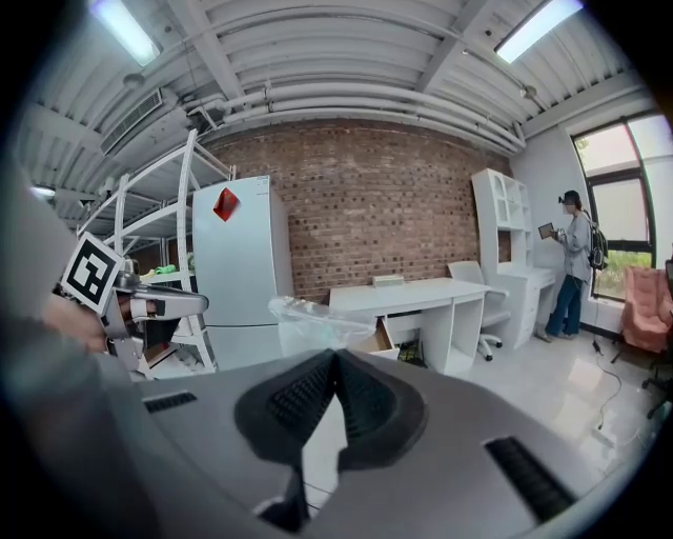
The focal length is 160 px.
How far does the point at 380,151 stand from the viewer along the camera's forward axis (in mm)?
1383

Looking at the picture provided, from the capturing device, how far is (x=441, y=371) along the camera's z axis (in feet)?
3.478

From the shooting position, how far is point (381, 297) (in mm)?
1059

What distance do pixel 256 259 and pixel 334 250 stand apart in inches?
30.37

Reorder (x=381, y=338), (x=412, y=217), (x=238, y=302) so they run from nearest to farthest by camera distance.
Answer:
(x=238, y=302)
(x=381, y=338)
(x=412, y=217)

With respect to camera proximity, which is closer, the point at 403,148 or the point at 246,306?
the point at 246,306

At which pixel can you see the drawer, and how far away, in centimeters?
(375, 340), 96.5 centimeters

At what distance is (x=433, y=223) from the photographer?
1500 millimetres

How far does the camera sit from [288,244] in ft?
4.338

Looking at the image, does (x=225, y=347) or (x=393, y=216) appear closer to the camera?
(x=225, y=347)

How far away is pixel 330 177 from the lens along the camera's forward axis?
1.372 metres

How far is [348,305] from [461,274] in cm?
136.6

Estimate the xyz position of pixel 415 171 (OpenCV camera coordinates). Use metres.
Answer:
(0.812, -1.073, 1.432)

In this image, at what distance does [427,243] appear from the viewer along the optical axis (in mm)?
1513

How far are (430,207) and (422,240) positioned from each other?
374 millimetres

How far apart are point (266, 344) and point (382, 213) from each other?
1431mm

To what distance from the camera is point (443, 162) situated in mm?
1447

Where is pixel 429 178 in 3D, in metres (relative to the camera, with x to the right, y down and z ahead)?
(0.979, -1.017, 1.451)

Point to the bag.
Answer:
(313, 314)
